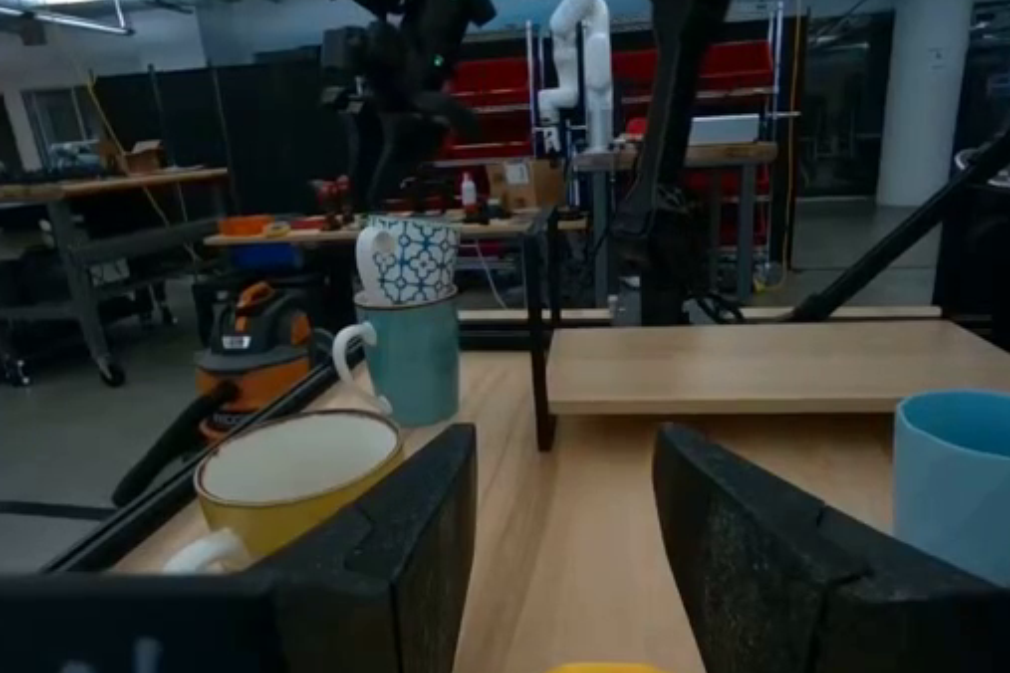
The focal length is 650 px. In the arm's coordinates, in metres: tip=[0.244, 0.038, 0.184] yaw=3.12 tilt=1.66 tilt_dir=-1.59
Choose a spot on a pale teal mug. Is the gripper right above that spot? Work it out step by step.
Pale teal mug: pixel (963, 520)
Where the gripper would land: below the image
Gap right in the image: about 0.204 m
Gap up in the image: about 0.186 m
Image right, in the arm's axes = (cos(yaw), sin(yaw)) = (cos(3.12), sin(3.12)) = (-1.000, 0.022)
Image up, in the arm's axes = (-sin(yaw), cos(yaw)) = (-0.022, -1.000)
Move = gap right * image right + gap up * image up = 0.204 * (-1.000, 0.022) + 0.186 * (-0.022, -1.000) = (-0.208, -0.182) m
Goal = tip + move = (0.244, 0.038) + (-0.208, -0.182) = (0.036, -0.144) m
Distance to move = sqrt((-0.208)^2 + (-0.182)^2) = 0.276 m
Lined up (within 0.02 m)? 0.276 >= 0.02, so no
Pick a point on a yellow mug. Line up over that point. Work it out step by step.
Yellow mug: pixel (285, 472)
Where the gripper would land: below the image
Gap right in the image: about -0.120 m
Gap up in the image: about 0.163 m
Image right, in the arm's axes = (cos(yaw), sin(yaw)) = (cos(3.12), sin(3.12)) = (-1.000, 0.022)
Image up, in the arm's axes = (-sin(yaw), cos(yaw)) = (-0.022, -1.000)
Move = gap right * image right + gap up * image up = -0.120 * (-1.000, 0.022) + 0.163 * (-0.022, -1.000) = (0.116, -0.166) m
Goal = tip + move = (0.244, 0.038) + (0.116, -0.166) = (0.360, -0.128) m
Distance to move = sqrt(0.116^2 + (-0.166)^2) = 0.203 m
Lined up already (within 0.02 m)? 0.203 >= 0.02, so no
